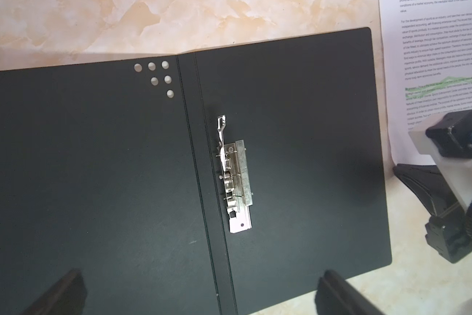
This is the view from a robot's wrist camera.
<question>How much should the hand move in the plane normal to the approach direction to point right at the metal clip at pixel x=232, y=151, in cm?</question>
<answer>4.1 cm right, 4.8 cm down</answer>
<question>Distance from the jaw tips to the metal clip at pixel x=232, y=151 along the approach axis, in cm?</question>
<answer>19.2 cm</answer>
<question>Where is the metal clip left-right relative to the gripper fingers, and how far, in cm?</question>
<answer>4.1 cm right</answer>
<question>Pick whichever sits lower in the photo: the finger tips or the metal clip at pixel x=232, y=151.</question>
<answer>the finger tips</answer>
